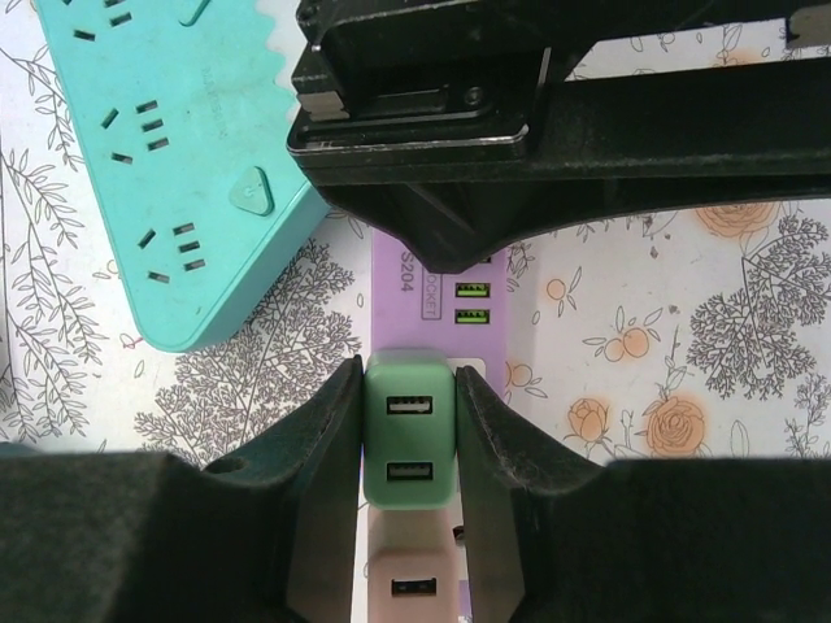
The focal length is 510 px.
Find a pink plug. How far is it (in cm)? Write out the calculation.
Position in the image: (413, 583)
Edge pixels: (369, 564), (457, 564)
Span in the image = 457 - 369 = 88 px
Actual span ≈ 2.5 cm
Distance from the camera = focal length * actual span / span in the image = 510 * 2.5 / 88 = 14.5 cm
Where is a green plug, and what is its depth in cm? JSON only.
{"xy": [410, 443], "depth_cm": 13.5}
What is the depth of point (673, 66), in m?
0.214
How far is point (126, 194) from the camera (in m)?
0.172
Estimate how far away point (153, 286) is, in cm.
17.5
